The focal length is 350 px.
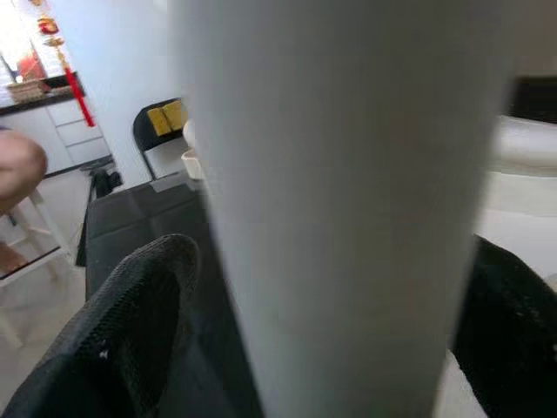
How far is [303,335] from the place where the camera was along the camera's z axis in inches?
2.50

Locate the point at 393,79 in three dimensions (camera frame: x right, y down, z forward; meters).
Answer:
(0.015, -0.017, 0.046)

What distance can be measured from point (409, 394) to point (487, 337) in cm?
1.9

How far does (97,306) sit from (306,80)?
0.05m

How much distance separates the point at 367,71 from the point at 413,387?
0.199 ft

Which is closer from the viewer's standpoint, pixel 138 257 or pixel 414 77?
pixel 414 77

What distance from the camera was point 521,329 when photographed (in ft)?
0.20

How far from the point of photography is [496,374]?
2.55 inches

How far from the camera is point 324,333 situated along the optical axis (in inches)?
2.43

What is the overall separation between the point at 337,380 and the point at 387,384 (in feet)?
0.03

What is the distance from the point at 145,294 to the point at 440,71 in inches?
2.48

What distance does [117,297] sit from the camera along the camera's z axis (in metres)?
0.07

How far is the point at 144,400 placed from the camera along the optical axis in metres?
0.06

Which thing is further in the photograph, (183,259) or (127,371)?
(183,259)

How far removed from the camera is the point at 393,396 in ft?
0.23

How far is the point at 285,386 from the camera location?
71 millimetres

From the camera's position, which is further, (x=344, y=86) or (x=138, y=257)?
(x=138, y=257)

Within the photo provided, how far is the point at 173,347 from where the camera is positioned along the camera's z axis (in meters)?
0.08

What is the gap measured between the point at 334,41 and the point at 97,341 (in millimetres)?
58

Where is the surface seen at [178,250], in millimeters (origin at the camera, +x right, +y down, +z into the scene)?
(-25, 10, 86)

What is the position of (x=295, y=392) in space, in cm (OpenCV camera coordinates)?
(0.3, 3.7, 7.0)
